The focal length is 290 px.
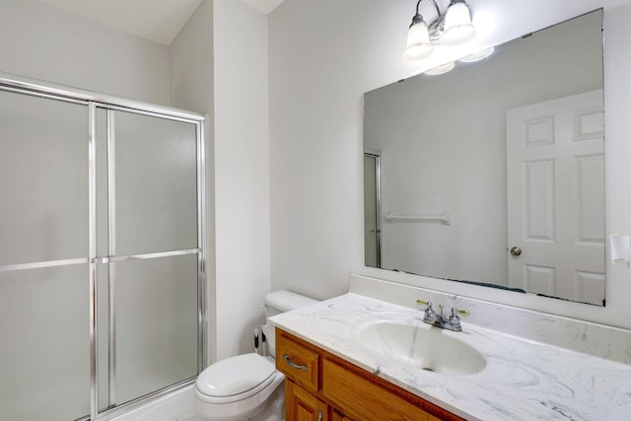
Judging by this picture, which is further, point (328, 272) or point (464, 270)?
point (328, 272)

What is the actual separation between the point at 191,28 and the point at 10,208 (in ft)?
5.36

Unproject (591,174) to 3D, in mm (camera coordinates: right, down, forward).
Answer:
(834, -110, 880)

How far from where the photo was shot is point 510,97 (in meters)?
1.04

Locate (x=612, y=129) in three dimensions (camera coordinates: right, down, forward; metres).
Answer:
(0.87, -0.24, 0.85)

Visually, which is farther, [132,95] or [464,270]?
[132,95]

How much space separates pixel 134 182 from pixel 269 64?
4.08 feet

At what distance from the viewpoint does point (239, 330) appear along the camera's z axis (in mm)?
1996

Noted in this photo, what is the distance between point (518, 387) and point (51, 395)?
2.38 meters

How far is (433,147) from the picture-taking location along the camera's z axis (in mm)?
1262

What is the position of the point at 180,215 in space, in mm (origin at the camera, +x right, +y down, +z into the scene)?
(-900, 33, 1944)

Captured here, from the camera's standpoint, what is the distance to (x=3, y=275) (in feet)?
5.65

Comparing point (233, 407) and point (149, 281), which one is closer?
point (233, 407)

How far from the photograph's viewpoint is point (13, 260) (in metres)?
1.59

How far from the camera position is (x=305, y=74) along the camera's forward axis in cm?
185

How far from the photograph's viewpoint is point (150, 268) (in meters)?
1.86

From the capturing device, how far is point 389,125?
1.40m

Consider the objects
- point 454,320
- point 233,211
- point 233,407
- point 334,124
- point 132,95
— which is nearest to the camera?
point 454,320

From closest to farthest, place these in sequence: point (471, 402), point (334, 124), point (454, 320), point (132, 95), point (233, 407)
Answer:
point (471, 402) → point (454, 320) → point (233, 407) → point (334, 124) → point (132, 95)

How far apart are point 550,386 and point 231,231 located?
1725 mm

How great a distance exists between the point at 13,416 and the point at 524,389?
2533 millimetres

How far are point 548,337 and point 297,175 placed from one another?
57.6 inches

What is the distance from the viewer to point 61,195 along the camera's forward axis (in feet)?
5.34
